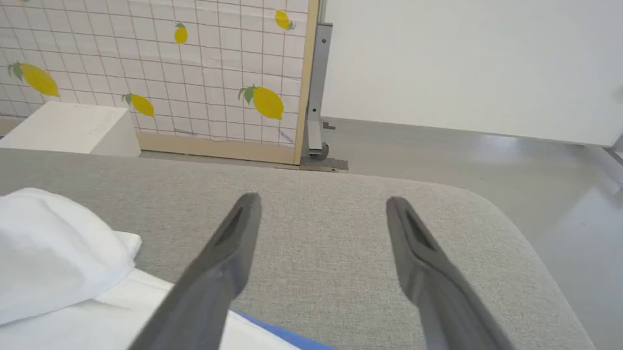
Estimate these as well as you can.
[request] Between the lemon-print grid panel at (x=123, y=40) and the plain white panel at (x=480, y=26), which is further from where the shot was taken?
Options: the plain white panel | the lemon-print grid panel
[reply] the plain white panel
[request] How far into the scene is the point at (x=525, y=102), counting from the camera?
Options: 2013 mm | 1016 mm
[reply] 1016 mm
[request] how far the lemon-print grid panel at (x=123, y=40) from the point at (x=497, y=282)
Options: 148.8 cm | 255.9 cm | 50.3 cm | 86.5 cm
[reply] 86.5 cm
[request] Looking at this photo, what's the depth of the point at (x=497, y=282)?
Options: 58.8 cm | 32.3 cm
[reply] 32.3 cm
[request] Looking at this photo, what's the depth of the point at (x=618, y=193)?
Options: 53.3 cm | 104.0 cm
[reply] 104.0 cm
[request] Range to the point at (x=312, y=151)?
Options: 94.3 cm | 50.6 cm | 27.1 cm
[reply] 94.3 cm
